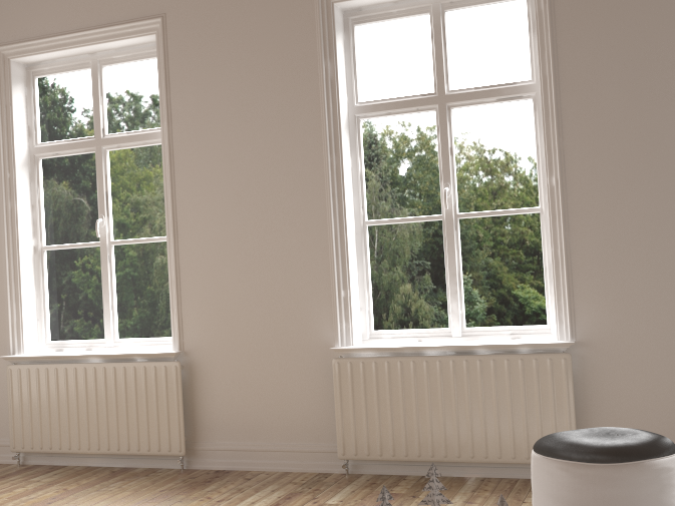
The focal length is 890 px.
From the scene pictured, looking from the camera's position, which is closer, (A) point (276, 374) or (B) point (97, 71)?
(A) point (276, 374)

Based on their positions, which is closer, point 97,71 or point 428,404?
point 428,404

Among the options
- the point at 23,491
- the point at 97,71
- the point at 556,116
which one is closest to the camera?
the point at 556,116

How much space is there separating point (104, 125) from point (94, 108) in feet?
0.41

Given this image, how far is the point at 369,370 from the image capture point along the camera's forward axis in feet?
15.1

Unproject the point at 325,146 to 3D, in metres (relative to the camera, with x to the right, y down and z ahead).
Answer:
(-0.06, -0.57, 4.76)

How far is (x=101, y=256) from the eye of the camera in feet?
17.9

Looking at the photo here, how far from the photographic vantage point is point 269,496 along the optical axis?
431cm

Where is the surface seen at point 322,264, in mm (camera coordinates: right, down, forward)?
(-81, 59, 4776)

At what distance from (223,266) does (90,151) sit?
1258 millimetres

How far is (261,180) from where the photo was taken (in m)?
4.90

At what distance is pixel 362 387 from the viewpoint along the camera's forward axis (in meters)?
4.61

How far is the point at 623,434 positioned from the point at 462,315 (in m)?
1.56

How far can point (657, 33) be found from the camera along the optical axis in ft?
13.8

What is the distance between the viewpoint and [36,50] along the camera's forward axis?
17.9ft

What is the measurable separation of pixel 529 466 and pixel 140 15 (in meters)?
3.30

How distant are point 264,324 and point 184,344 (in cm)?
52

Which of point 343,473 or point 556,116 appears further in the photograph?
point 343,473

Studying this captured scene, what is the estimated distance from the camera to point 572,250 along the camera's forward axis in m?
4.33

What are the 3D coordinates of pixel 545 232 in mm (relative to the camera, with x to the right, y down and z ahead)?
(1058, -103, 4549)

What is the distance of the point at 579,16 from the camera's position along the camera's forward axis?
4.32m

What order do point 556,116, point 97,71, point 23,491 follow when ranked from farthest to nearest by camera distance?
point 97,71 > point 23,491 > point 556,116

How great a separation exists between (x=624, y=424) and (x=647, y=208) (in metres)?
1.03
